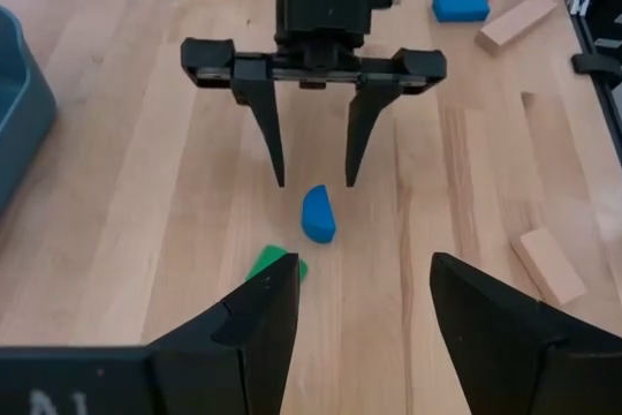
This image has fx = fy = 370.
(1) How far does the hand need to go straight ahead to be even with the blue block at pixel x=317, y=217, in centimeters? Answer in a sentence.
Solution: The forward distance from the fingertips along the approach axis to the blue block at pixel x=317, y=217 is 16.1cm.
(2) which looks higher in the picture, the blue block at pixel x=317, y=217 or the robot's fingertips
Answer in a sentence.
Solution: The blue block at pixel x=317, y=217 is higher in the picture.
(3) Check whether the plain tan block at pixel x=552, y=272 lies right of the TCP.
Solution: yes
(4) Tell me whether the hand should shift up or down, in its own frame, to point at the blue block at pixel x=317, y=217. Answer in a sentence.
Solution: To aim directly at the blue block at pixel x=317, y=217, the end effector must shift, in its own frame, down.
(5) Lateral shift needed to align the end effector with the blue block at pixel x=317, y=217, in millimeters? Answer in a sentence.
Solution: Laterally, the blue block at pixel x=317, y=217 lies away from the gripper tips by 19mm to the left.
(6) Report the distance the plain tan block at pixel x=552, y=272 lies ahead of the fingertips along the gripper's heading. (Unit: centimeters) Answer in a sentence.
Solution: Moving straight along its axis, the tool tip reaches the level of the plain tan block at pixel x=552, y=272 after 16.3cm.
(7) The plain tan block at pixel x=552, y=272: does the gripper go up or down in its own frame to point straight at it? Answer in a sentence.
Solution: In the gripper frame, the vertical direction toward the plain tan block at pixel x=552, y=272 is down.
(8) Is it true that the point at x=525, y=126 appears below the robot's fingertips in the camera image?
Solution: No.
